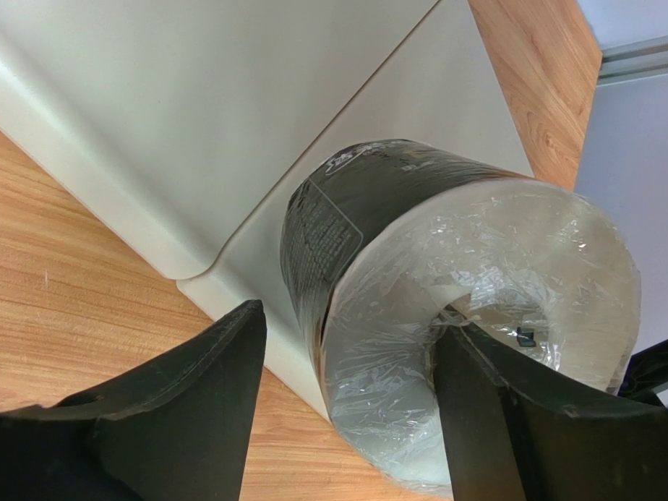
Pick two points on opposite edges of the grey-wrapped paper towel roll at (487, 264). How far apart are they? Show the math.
True size ≈ 8.9 cm
Endpoints: (316, 370), (588, 203)
Apparent size = sqrt((588 - 316)^2 + (370 - 203)^2) = 319 px
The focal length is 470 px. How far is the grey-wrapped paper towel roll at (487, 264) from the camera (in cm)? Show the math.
Depth = focal length * true size / apparent size = 470 * 8.9 / 319 = 13.1 cm
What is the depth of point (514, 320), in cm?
13.5
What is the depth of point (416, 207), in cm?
12.1
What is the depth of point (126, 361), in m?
0.20
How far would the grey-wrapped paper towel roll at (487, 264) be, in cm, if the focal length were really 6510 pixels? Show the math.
Depth = focal length * true size / apparent size = 6510 * 8.9 / 319 = 181.6 cm
